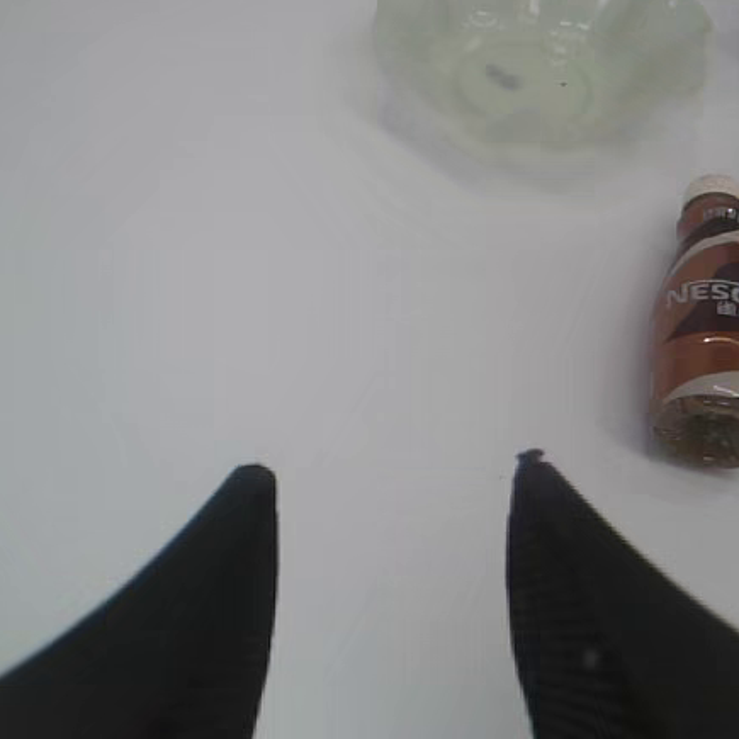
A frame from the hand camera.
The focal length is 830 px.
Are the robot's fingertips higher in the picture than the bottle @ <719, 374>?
no
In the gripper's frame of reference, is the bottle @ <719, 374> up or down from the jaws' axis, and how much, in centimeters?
down by 8.4 cm
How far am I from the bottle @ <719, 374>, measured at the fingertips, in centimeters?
27.8 cm
